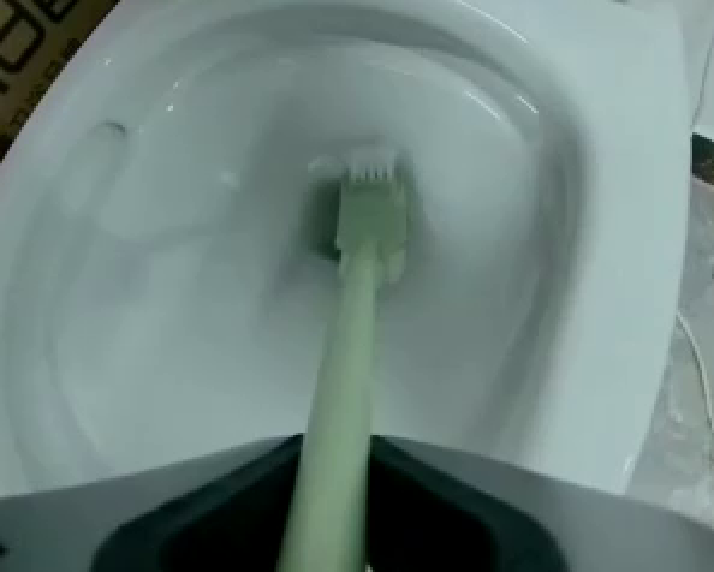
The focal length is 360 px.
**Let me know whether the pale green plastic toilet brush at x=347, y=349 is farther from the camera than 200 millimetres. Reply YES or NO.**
NO

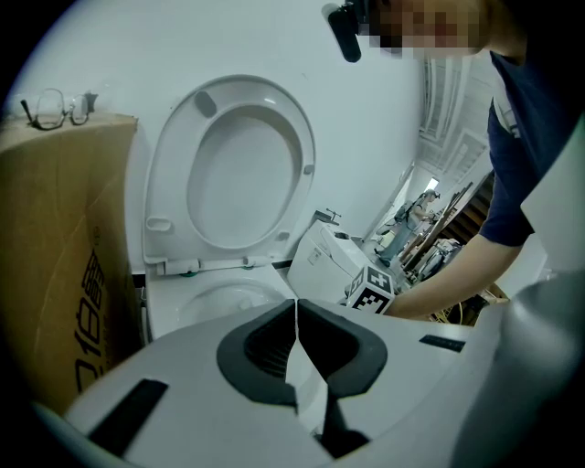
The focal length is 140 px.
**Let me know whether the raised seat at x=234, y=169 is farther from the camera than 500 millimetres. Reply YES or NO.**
NO

